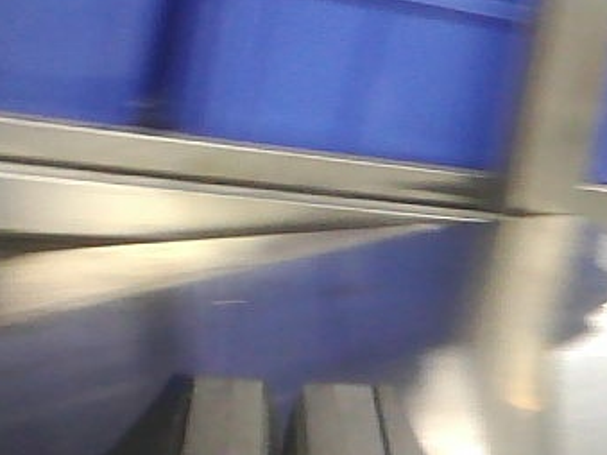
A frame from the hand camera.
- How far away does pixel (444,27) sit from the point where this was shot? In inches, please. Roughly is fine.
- That's 31 inches.
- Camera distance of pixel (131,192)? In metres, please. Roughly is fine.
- 0.64 metres or so.
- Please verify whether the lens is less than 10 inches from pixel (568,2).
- no
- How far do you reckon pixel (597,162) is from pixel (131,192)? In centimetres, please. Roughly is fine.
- Straight line: 46 centimetres.
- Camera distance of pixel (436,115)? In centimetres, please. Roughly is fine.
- About 80 centimetres from the camera.
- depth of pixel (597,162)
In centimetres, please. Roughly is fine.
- Maybe 86 centimetres.
